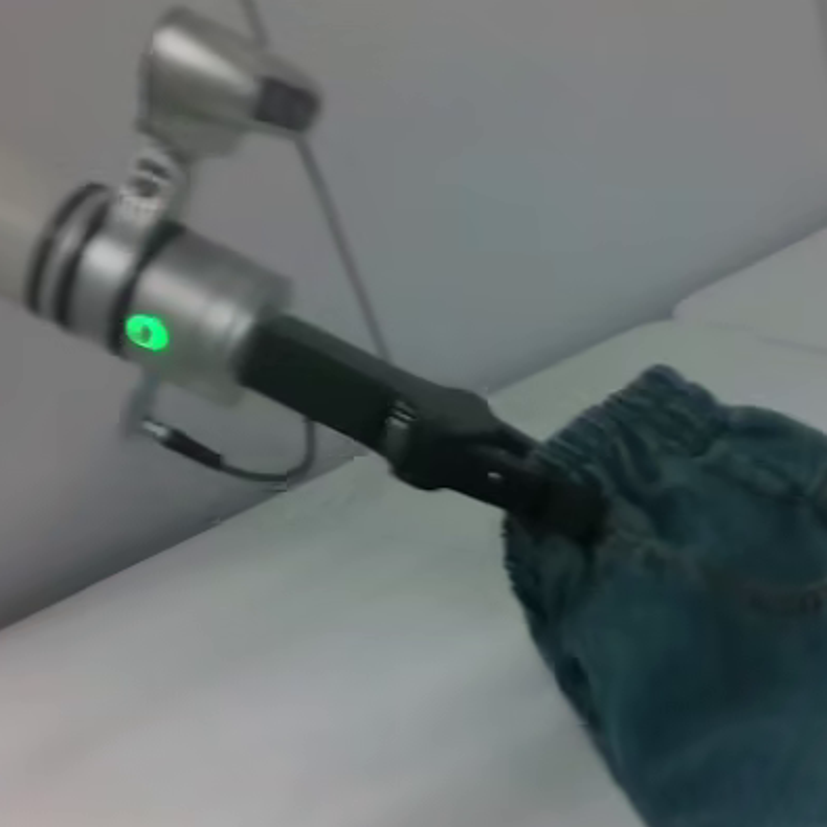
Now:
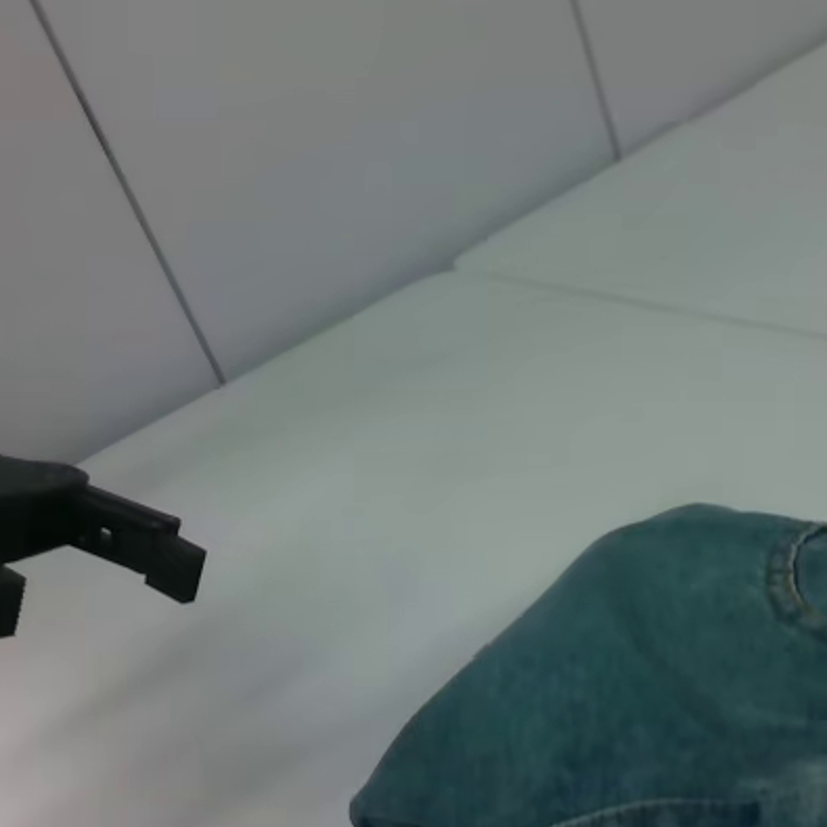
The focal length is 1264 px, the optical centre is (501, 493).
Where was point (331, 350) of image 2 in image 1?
[534, 398]
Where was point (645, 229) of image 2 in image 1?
out of view
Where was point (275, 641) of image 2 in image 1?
[445, 724]
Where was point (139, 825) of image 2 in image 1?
out of view
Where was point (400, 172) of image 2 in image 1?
[622, 210]
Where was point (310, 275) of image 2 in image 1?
[517, 317]
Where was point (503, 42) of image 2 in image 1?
[745, 73]
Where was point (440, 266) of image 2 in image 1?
[658, 314]
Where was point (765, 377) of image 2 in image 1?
out of view
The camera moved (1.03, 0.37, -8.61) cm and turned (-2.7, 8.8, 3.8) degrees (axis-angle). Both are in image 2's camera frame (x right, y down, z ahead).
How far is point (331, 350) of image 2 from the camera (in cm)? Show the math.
Match in image 1: (534, 398)
Lens distortion: small
Corrected for the turn = (534, 398) rotated by (2.7, -8.8, -3.8) degrees = (330, 341)
Disparity in y = 341 - 350 = -9 px, too small to triangulate
Estimated depth ≈ 91.2 cm
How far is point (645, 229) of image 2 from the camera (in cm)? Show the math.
Match in image 1: out of view, so can't triangulate
Estimated depth ≈ 90.4 cm
